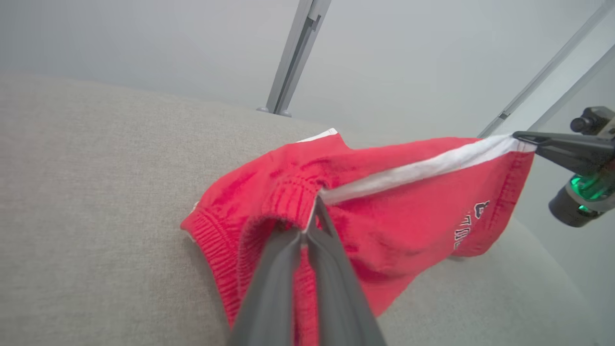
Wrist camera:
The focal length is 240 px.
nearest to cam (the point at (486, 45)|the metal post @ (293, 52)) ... metal post @ (293, 52)
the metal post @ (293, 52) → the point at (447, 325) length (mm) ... 597
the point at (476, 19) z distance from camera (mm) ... 669
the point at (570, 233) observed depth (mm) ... 788
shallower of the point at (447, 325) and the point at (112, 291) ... point at (112, 291)
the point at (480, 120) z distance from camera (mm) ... 1021
